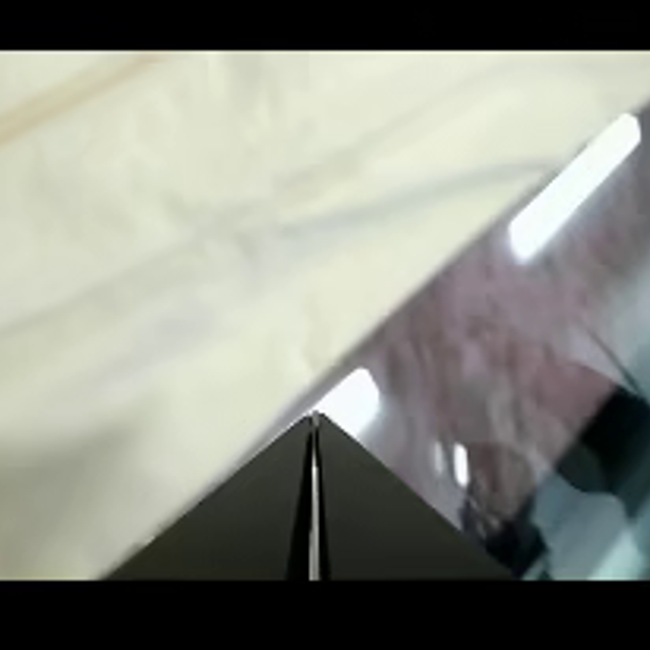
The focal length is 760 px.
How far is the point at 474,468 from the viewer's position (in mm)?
382

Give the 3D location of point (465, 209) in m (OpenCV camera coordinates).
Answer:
(0.060, -0.049, 0.325)

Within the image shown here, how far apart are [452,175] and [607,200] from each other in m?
0.12

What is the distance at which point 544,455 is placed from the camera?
16.68 inches

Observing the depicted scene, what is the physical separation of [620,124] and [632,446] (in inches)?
8.47

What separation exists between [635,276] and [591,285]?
0.150ft

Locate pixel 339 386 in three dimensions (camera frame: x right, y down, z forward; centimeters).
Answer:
(0.6, 2.5, 30.3)

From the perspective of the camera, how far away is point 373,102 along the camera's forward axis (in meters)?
0.28

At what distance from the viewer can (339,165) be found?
27.3 centimetres

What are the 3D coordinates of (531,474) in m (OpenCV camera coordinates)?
(0.114, 0.083, 0.420)

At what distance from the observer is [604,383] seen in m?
0.45

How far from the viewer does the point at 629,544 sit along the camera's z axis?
511mm

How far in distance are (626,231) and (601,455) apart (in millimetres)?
140

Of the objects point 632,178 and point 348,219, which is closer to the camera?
point 348,219

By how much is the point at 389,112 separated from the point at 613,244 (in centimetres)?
19.0

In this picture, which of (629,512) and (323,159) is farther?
(629,512)

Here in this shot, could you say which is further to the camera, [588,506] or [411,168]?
[588,506]

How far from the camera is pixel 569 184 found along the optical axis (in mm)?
370

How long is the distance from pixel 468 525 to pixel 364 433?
0.11 meters

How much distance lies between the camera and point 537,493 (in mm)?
431

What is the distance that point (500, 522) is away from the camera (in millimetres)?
414
